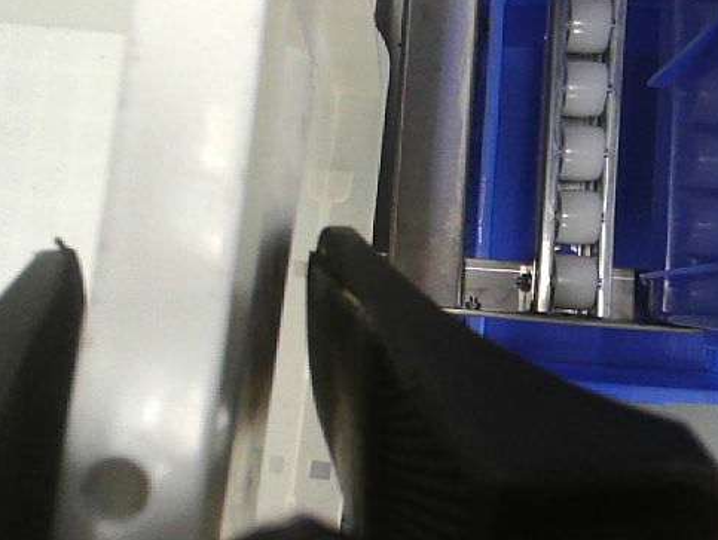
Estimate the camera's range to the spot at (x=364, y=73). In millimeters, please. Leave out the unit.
294
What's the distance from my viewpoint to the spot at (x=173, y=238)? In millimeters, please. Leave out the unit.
86
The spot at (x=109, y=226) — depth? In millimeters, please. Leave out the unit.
84
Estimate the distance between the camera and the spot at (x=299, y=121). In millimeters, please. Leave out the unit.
121
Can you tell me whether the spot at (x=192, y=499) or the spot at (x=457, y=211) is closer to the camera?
spot at (x=192, y=499)
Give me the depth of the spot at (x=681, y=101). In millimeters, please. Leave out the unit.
319
